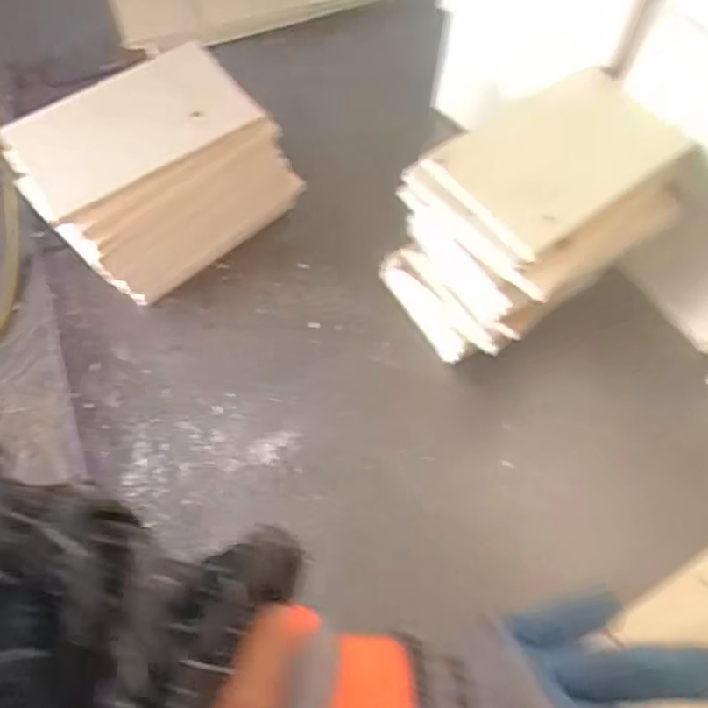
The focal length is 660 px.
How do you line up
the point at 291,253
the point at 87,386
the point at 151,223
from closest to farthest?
the point at 151,223, the point at 87,386, the point at 291,253

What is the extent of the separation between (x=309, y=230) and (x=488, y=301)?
0.238m

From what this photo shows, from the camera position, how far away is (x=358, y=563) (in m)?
0.532

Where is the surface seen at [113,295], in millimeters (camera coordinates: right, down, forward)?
(-231, -56, 634)

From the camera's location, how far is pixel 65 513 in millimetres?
277

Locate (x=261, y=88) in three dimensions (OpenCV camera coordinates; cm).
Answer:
(-12.6, -36.1, 89.3)

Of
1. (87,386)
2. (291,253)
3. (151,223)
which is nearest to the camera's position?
(151,223)

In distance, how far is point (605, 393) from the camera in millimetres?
608

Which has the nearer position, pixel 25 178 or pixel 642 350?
pixel 25 178

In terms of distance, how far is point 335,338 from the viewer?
620mm

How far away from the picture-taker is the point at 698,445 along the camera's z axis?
0.584 metres

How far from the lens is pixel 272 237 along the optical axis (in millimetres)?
672

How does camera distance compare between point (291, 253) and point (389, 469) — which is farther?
point (291, 253)

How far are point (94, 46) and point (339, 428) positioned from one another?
25.07 inches

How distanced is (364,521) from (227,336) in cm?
21.3

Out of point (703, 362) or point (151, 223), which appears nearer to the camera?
point (151, 223)

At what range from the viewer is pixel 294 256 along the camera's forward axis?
66.4 centimetres

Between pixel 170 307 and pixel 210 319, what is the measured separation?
44 mm

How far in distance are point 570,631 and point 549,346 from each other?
371mm

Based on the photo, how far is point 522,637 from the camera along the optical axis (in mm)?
276

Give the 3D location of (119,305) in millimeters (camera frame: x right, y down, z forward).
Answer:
(-225, -47, 633)

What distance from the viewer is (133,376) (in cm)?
59.6

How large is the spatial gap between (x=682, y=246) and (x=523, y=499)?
25.9 cm
